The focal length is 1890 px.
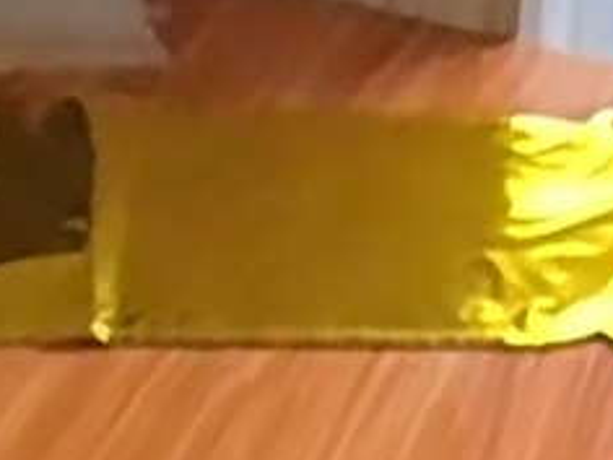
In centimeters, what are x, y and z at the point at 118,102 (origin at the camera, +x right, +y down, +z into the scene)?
(-6.7, -4.5, 67.8)

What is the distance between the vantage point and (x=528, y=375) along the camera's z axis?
54.6 cm

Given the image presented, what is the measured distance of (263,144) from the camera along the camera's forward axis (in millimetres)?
677

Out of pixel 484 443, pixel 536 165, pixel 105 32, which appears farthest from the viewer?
pixel 105 32

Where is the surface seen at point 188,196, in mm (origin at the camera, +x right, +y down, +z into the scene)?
(-43, -12, 688)

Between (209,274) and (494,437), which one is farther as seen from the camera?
(209,274)

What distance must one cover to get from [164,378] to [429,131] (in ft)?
0.56

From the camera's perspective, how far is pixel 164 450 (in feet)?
1.68

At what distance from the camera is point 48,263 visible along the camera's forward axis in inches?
22.45

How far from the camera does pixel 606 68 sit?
658mm

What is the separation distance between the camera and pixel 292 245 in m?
0.69

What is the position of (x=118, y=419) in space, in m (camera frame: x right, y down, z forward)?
(-0.051, 0.052, 0.517)

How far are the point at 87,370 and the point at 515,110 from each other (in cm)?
20.4

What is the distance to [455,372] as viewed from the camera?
0.55m

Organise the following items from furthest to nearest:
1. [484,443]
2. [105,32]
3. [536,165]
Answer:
1. [105,32]
2. [536,165]
3. [484,443]

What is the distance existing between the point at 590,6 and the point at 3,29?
0.36 meters

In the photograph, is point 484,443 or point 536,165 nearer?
point 484,443

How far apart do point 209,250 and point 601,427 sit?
211mm

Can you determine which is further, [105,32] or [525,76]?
[105,32]

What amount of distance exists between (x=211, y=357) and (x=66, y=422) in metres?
0.05

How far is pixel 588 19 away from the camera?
0.98 m

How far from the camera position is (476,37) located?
67.3cm

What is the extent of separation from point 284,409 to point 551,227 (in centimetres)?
14.5
